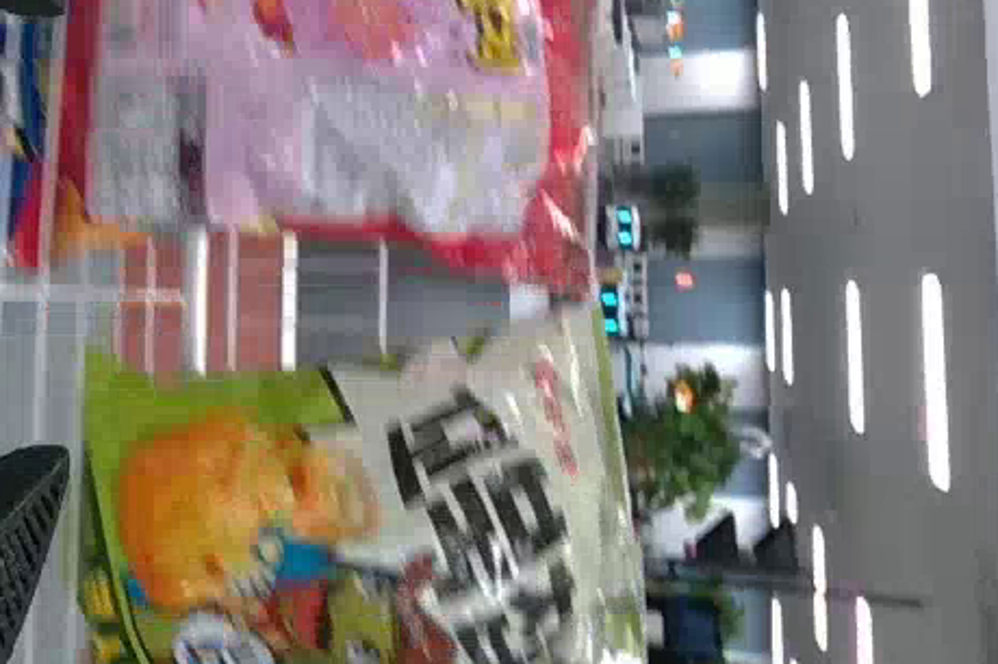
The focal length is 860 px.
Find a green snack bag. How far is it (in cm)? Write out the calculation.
Position in the image: (326, 552)
Opposite edges: (80, 530), (629, 528)
Apparent size = √((629 - 80)² + (530 - 528)²) = 549 px
Physical size ≈ 20.8 cm
Depth = focal length · physical size / apparent size = 860 · 20.8 / 549 = 32.6 cm
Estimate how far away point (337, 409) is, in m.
0.346
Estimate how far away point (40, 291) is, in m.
0.334
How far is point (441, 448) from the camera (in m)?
0.329
